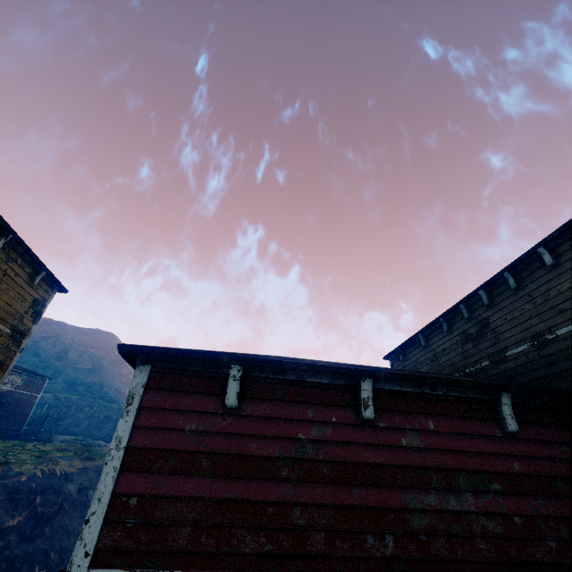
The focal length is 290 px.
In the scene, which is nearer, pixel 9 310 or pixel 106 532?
pixel 106 532

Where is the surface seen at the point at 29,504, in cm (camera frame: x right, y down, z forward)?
(-1676, 1425, 1866)

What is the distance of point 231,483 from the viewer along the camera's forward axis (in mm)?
3191

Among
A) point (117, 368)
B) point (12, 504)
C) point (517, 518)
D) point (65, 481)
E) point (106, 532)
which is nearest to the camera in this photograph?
point (106, 532)

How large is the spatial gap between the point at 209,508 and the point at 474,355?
917cm

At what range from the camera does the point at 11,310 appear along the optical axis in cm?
847

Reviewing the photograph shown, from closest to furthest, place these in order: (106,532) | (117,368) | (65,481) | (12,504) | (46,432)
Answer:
(106,532) < (12,504) < (65,481) < (46,432) < (117,368)

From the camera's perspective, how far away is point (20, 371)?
3322cm

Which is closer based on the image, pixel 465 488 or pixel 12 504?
pixel 465 488

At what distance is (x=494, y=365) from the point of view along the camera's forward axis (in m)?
8.34

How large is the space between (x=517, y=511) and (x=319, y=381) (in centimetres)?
281

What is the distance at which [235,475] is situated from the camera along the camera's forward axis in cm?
322

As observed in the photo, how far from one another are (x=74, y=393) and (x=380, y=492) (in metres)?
71.2

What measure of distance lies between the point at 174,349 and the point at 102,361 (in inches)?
3135

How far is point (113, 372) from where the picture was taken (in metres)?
69.4

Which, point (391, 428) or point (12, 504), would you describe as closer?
point (391, 428)

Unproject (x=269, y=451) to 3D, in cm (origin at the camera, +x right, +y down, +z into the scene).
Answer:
(-20, 198, 341)

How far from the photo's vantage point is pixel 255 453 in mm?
3373

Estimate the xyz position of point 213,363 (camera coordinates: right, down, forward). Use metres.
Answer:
(-0.98, 1.04, 3.83)

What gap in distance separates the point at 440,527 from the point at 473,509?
508mm

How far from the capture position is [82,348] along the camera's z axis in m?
70.1

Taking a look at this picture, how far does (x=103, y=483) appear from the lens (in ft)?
9.79

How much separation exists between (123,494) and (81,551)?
49 cm
